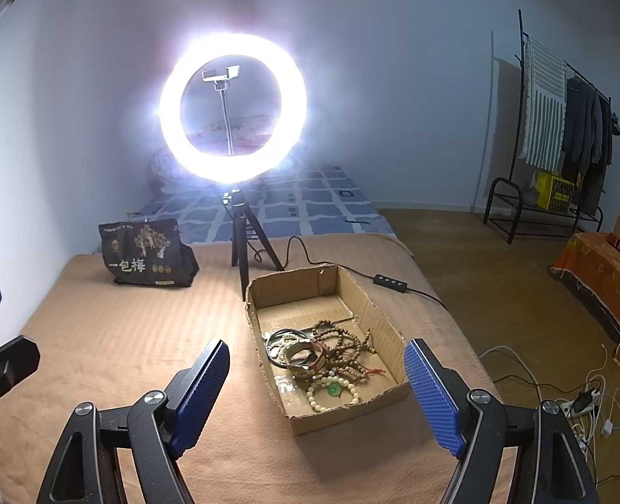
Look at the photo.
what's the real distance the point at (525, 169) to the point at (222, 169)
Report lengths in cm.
241
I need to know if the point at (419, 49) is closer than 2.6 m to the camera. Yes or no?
Yes.
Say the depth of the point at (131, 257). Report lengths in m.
0.51
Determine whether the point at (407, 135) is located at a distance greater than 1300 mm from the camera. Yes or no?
Yes.
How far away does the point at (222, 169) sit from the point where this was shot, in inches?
17
